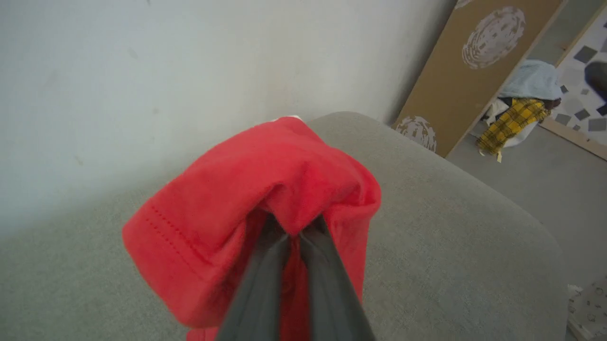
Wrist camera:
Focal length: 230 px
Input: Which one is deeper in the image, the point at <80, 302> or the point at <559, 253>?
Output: Looks like the point at <559, 253>.
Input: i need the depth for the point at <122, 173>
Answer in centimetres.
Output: Roughly 38.5 centimeters from the viewpoint.
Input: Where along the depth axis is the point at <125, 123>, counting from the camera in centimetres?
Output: The depth is 34.1 centimeters.
